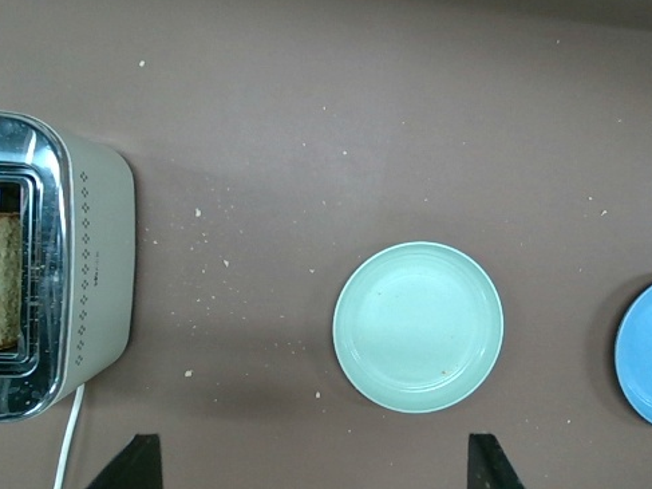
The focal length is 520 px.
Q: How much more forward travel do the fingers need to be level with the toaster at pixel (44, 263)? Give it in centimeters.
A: Looks like 24.3 centimeters.
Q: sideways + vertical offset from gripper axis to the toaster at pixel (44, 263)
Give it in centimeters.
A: Move the gripper 23.0 centimeters to the left and 2.9 centimeters up.
